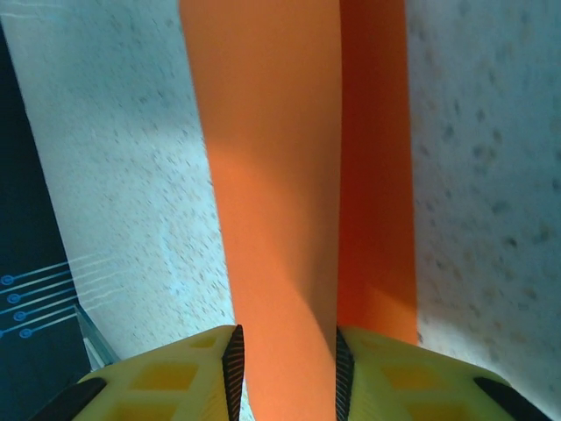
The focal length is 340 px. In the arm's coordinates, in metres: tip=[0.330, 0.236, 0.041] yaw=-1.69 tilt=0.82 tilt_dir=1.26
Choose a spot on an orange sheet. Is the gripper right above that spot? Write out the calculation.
Orange sheet: pixel (266, 57)
Going straight down, the gripper lands at: (358, 296)
Offset right in the image ~ -0.042 m
Offset up in the image ~ 0.077 m
Image right, in the arm's axes = (cos(yaw), sin(yaw)) = (cos(-1.69), sin(-1.69)) = (-0.119, -0.993)
Image up, in the arm's axes = (-sin(yaw), cos(yaw)) = (0.993, -0.119)
Move = offset right * image right + offset up * image up = -0.042 * (-0.119, -0.993) + 0.077 * (0.993, -0.119) = (0.081, 0.033) m
New position = tip + move = (0.330, 0.236) + (0.081, 0.033) = (0.411, 0.269) m
Distance to move = sqrt(0.081**2 + 0.033**2) = 0.087 m
Lined up (within 0.02 m)? 0.087 >= 0.02, so no
